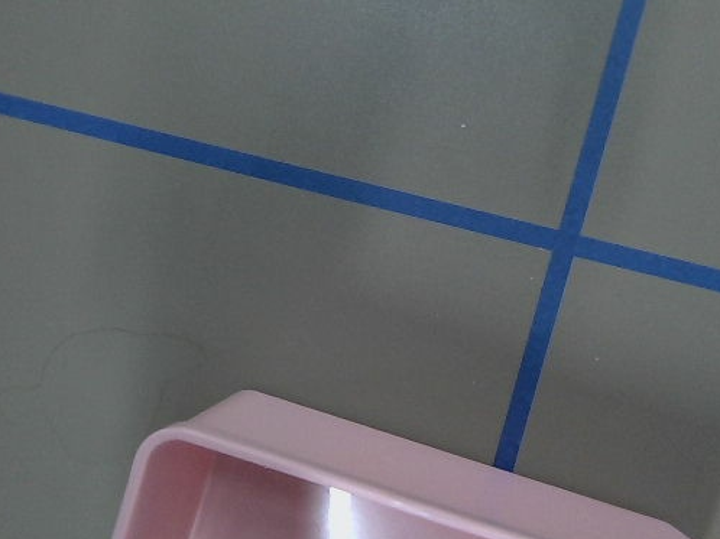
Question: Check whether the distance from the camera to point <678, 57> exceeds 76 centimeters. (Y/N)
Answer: N

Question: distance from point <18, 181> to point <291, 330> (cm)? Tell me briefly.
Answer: Point <18, 181> and point <291, 330> are 15.2 centimeters apart.

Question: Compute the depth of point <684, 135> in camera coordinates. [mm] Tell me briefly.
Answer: From the viewpoint of this photo, point <684, 135> is 308 millimeters away.

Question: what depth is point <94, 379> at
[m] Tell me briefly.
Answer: In camera coordinates, point <94, 379> has a depth of 0.324 meters.

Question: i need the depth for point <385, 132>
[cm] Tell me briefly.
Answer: From the lens, point <385, 132> is about 31.2 centimeters away.

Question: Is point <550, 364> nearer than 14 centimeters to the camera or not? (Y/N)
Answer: N

